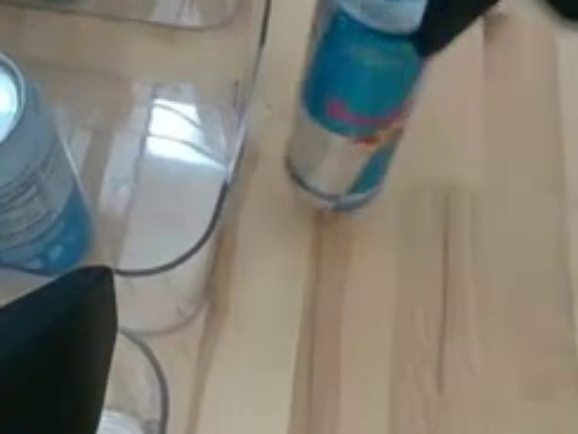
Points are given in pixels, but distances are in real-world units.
<question>how far the point at (41, 204) from the point at (163, 123)
Use a full sentence.</question>
<answer>In the real scene, the point at (41, 204) and the point at (163, 123) are separated by 126 mm, point to point.</answer>
<question>Figure out the depth difference between the point at (364, 329) and the closer point at (41, 204)
Use a full sentence.</question>
<answer>With the point at (41, 204) set to zero depth, the point at (364, 329) sits at 66 mm.</answer>
<question>What's the range from the camera to the point at (74, 24)? Use a full sentence.</question>
<answer>The distance between the camera and the point at (74, 24) comes out to 461 mm.</answer>
